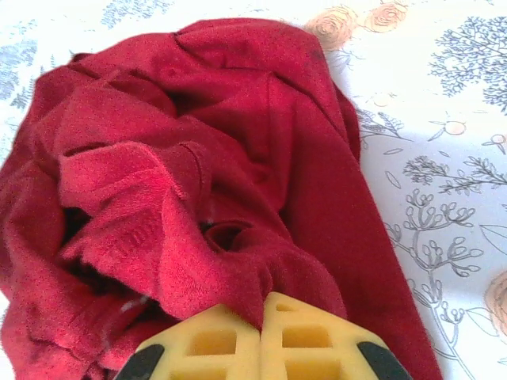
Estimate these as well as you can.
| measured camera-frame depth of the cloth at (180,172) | 10.9cm |
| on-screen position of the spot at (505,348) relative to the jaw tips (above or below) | below |
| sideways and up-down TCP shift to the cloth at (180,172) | 2.8cm to the left / 3.1cm up |
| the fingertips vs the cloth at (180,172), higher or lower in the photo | lower |
